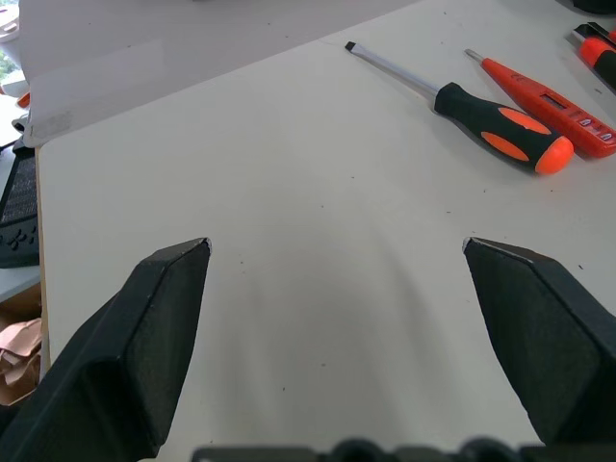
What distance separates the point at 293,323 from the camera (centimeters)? Somewhere near 18.8cm.
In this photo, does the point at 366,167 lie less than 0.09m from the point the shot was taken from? no
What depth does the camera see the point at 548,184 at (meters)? I'd estimate 0.211m.
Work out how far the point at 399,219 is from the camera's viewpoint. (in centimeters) Its depth is about 21.1cm.
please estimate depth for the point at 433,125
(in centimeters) Roughly 24.2cm from the viewpoint.
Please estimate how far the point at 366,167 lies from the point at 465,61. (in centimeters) Estimated: 11.5cm.
